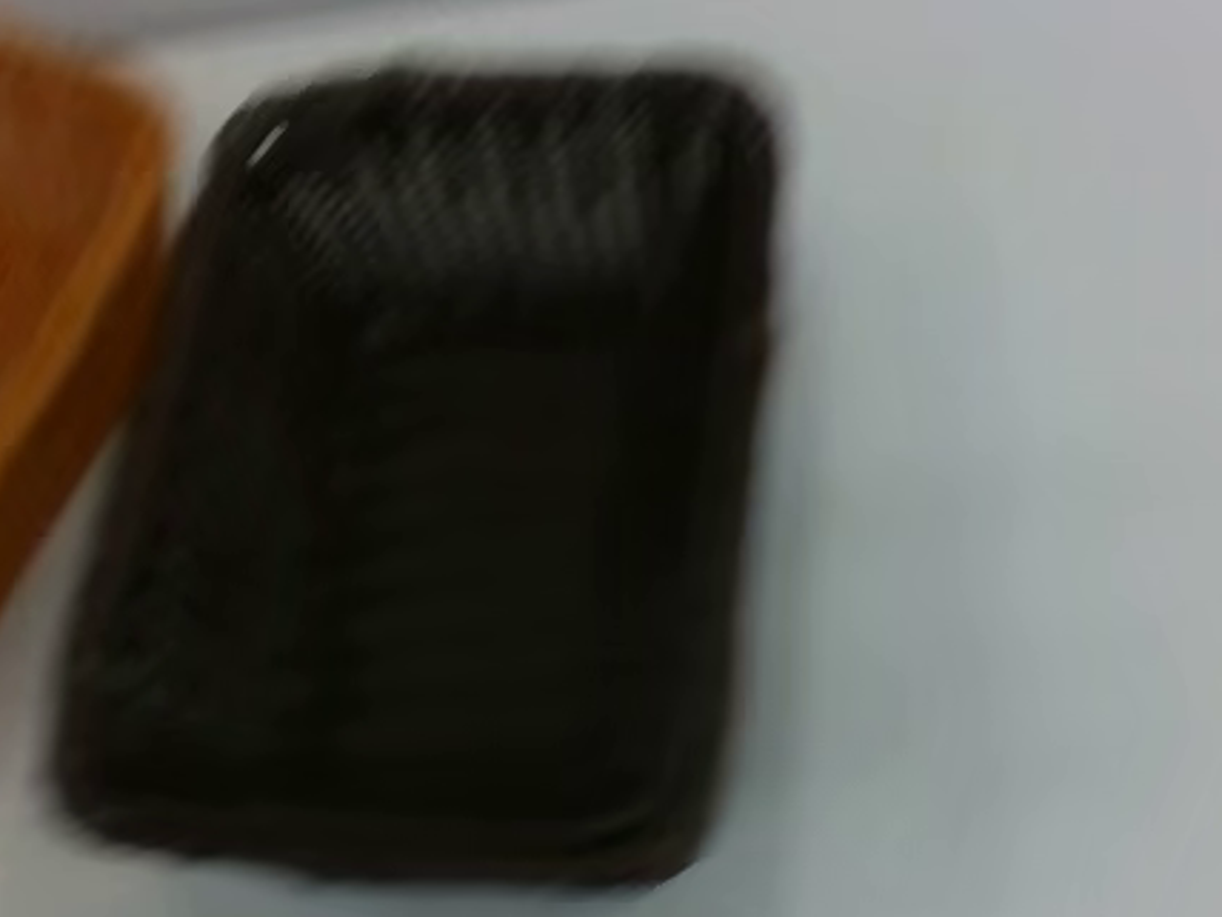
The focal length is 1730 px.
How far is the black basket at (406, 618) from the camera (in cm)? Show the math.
Real size ≈ 19.7 cm
Opposite edges: (133, 433), (743, 499)
Size in the image = sqrt((743 - 133)^2 + (499 - 433)^2) = 614 px
Depth = focal length * real size / size in the image = 1730 * 19.7 / 614 = 55.5 cm
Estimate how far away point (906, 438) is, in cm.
60.1
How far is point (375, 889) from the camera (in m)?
0.56
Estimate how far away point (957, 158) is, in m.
0.66
